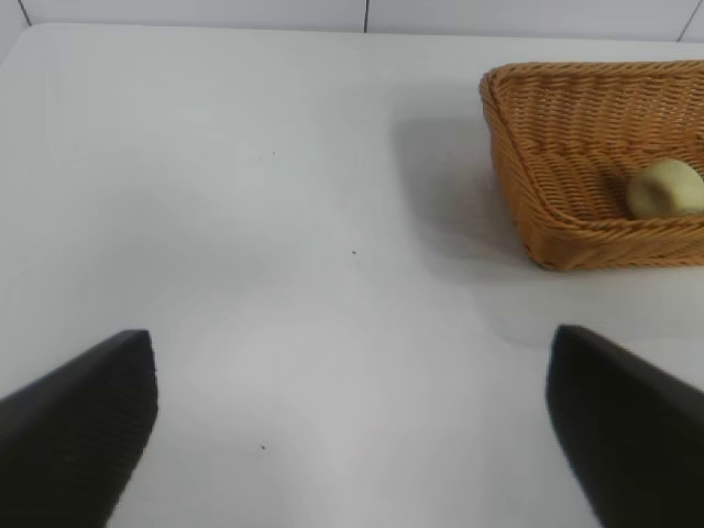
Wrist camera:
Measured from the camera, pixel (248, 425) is 36.7 centimetres away.
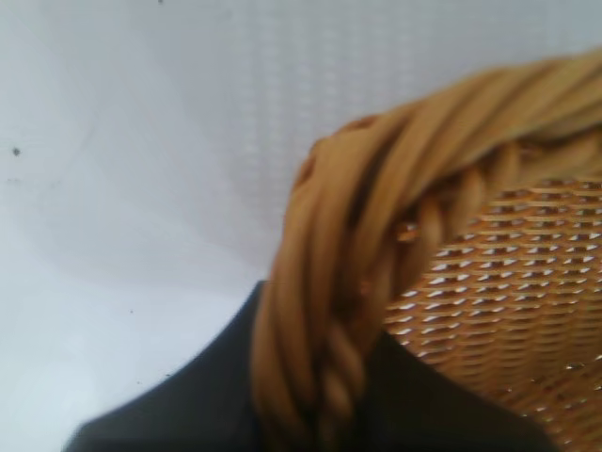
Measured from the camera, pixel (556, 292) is 19.3 centimetres away.
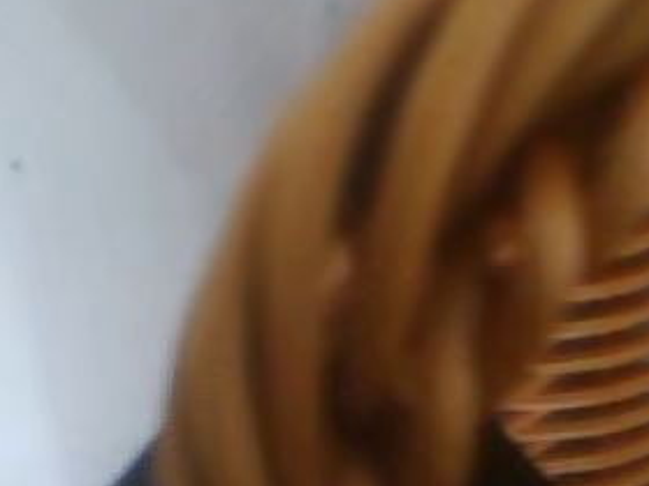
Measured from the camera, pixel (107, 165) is 15.2 centimetres away.
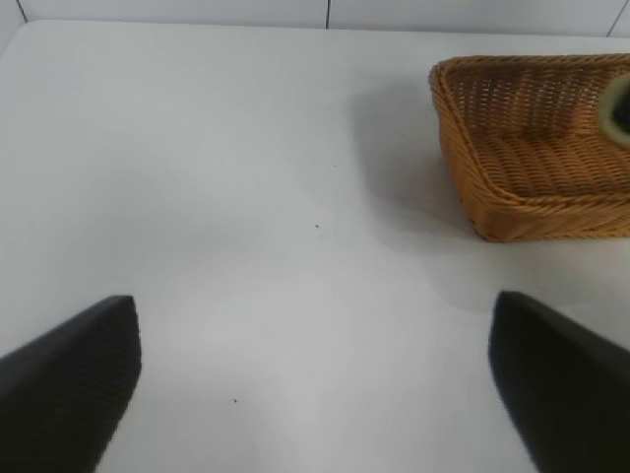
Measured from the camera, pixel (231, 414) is 35.2 centimetres away.
